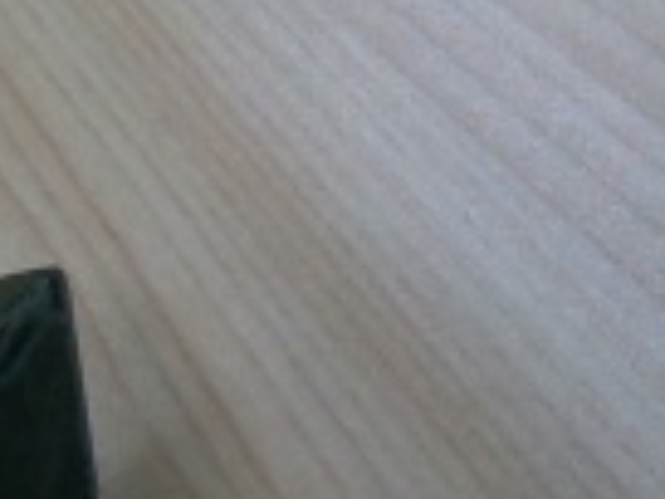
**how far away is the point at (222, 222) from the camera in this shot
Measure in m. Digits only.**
0.11

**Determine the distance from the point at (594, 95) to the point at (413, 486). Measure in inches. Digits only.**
2

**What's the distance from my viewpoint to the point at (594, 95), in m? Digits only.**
0.11

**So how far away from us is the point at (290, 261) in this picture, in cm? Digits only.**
11

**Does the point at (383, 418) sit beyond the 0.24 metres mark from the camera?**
nope

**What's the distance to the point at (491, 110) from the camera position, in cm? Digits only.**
11

